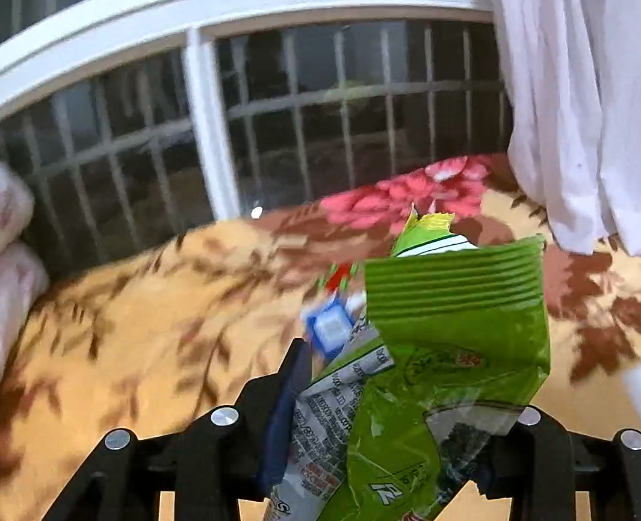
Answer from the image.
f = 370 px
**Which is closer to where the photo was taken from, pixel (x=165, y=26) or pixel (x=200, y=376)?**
Pixel (x=200, y=376)

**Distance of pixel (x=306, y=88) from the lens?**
76.3 centimetres

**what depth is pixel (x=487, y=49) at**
77.4 centimetres

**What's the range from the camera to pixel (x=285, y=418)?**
8.6 centimetres

